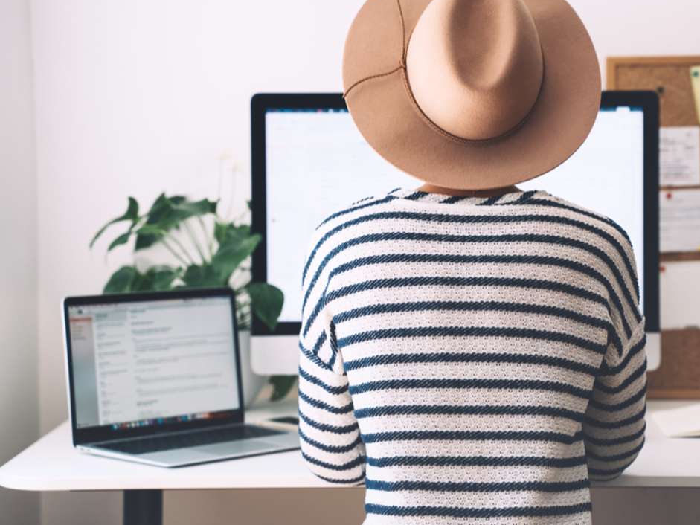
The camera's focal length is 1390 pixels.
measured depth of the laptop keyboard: 2.09m
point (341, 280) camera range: 1.68m
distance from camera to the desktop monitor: 2.22m
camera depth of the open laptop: 2.14m
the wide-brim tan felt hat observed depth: 1.66m
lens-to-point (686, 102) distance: 2.42m
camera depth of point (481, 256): 1.65m
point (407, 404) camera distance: 1.65m
